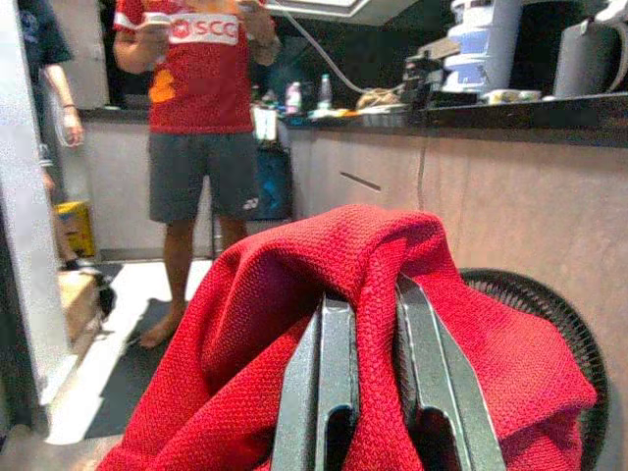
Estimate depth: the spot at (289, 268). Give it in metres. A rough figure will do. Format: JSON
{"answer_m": 0.10}
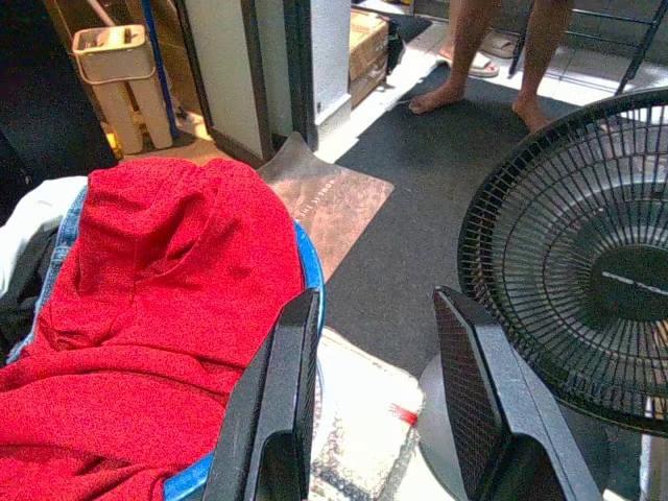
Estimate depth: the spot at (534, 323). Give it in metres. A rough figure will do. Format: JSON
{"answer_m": 0.45}
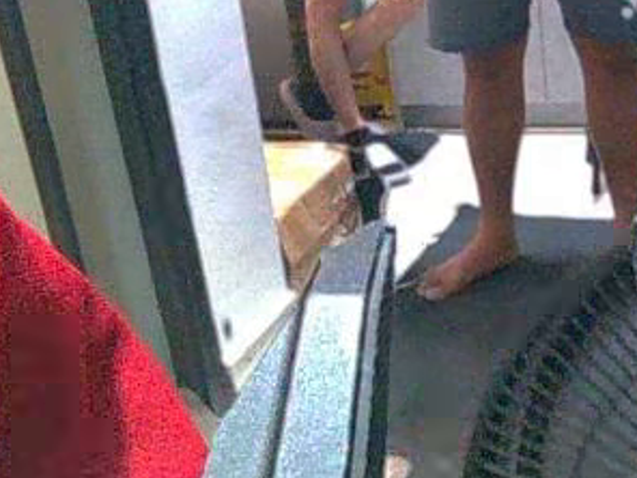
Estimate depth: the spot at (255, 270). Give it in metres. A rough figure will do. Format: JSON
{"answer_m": 1.31}
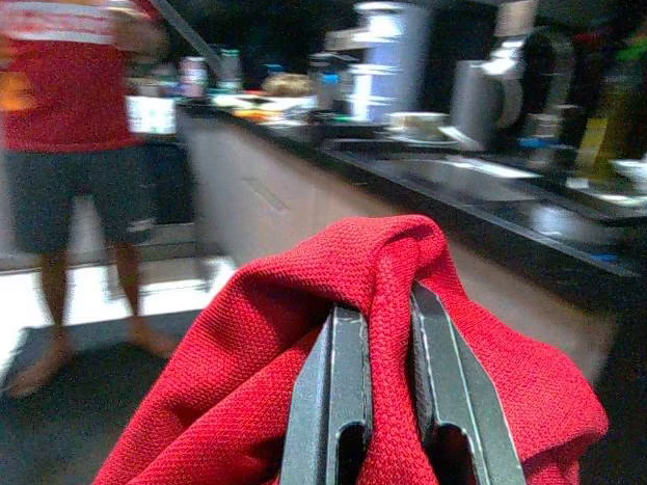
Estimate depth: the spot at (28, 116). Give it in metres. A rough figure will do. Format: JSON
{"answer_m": 1.03}
